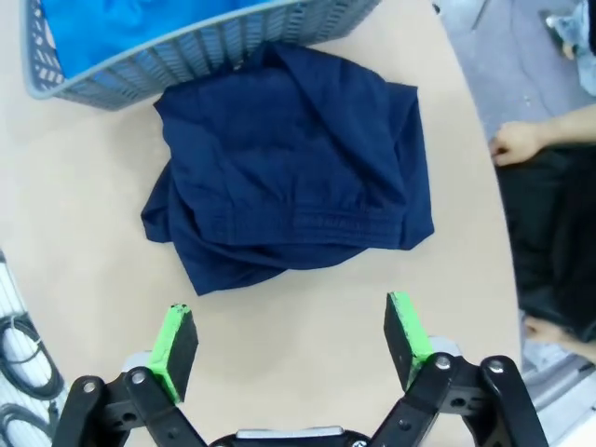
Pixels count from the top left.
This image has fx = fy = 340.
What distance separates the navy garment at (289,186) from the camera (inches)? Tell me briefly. Maybe 11.3 inches.
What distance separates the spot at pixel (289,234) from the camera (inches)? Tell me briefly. Maybe 11.3 inches.
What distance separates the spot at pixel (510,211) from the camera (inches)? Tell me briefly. Maybe 20.3 inches.
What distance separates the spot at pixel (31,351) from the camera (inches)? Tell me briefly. Maybe 18.0 inches.
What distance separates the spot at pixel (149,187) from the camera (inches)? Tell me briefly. Maybe 12.5 inches.
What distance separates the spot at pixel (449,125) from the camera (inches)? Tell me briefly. Maybe 13.4 inches.
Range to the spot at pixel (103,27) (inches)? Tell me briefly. Approximately 8.7 inches.
